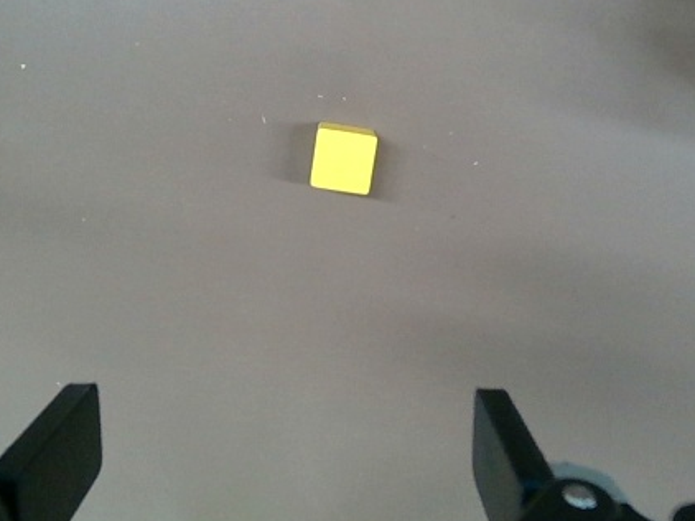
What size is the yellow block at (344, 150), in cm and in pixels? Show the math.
True size: about 5.4 cm
Edges: (339, 192), (348, 126)
Size in pixels = sqrt((348 - 339)^2 + (192 - 126)^2) = 67 px
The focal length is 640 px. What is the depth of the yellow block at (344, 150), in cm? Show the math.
Depth = focal length * true size / size in pixels = 640 * 5.4 / 67 = 51.6 cm
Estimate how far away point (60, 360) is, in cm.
61.6
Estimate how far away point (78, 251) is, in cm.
59.4
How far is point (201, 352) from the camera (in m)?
0.610
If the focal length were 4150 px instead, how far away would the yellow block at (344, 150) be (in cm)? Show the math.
Depth = focal length * true size / size in pixels = 4150 * 5.4 / 67 = 334.5 cm
